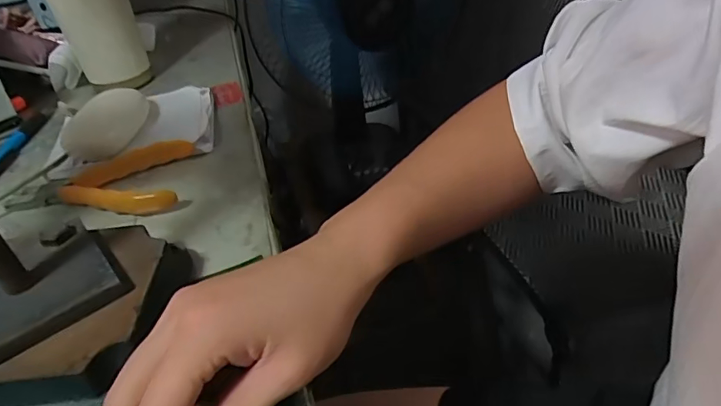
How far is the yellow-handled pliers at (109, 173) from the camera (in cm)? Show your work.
Edge pixels: (50, 192), (196, 149)
Real span parallel to the image plane ≈ 12.0 cm
Apparent span = √((196 − 50)² + (192 − 149)²) = 152 px
Focal length ≈ 500 px
Distance = focal length × real span / apparent span = 500 × 12.0 / 152 = 39.5 cm
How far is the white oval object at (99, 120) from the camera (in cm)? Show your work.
Edge pixels: (72, 157), (139, 91)
Real span parallel to the image plane ≈ 8.3 cm
Apparent span = √((139 − 72)² + (157 − 91)²) = 94 px
Distance = focal length × real span / apparent span = 500 × 8.3 / 94 = 44.1 cm
